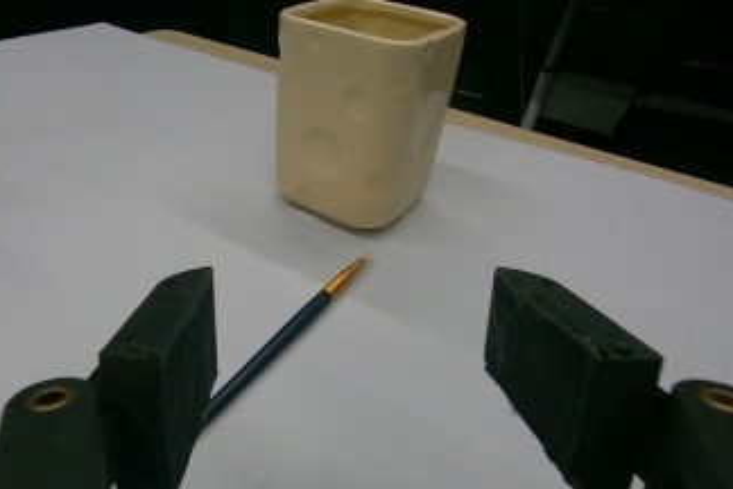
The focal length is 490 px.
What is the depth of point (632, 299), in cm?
25.8
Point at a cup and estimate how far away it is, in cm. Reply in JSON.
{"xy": [372, 50], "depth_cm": 22.5}
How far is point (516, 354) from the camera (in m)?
0.089
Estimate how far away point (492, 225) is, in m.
0.307
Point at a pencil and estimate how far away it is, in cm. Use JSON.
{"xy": [315, 306], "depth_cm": 23.3}
